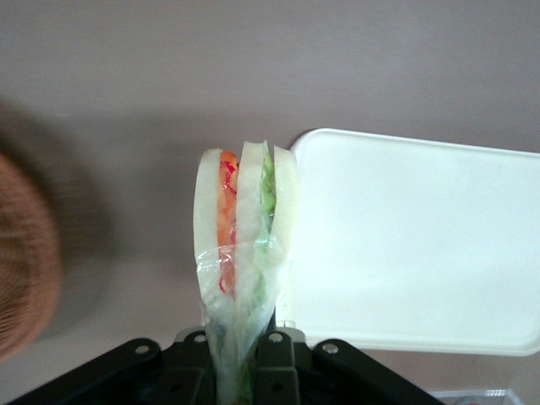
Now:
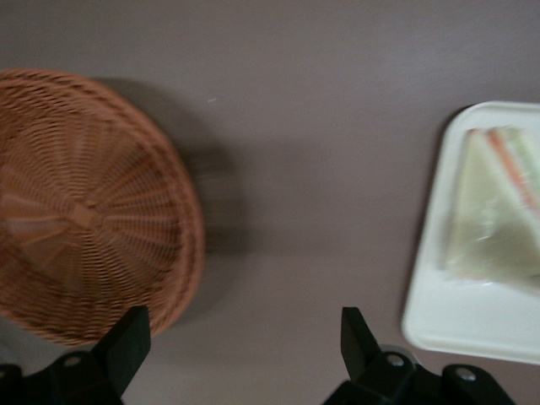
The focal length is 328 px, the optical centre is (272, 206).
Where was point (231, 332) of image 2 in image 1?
[105, 341]
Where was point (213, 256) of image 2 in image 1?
[79, 268]
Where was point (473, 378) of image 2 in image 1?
on the gripper
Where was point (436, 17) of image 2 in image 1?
[275, 48]
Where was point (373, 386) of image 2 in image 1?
on the gripper
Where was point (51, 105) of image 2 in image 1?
out of view
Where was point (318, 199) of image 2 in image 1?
[179, 213]
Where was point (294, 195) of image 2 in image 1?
[156, 209]
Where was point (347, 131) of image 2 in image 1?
[201, 149]
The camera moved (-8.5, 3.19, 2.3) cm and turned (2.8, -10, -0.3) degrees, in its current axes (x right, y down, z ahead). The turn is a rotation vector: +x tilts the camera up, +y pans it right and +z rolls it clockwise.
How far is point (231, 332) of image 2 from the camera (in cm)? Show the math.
In image 1: (105, 341)
Lens distortion: small
Corrected for the turn = (105, 341) rotated by (-2.8, 10, 0.3) degrees = (169, 349)
Parallax in x = 169 - 231 = -62 px
Pixels from centre = 169 - 272 = -103 px
Depth = (focal length × move right - pixels from centre × move ahead) / parallax = (328 × (-8.5) - (-103) × 2.3) / (-62) = (-2788 - (-236.9)) / (-62) = -2551.1 / (-62) = 41.1 cm
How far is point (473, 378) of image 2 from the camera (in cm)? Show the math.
In image 1: it moves with the camera, so can't triangulate
Depth by eye ≈ 9.2 cm
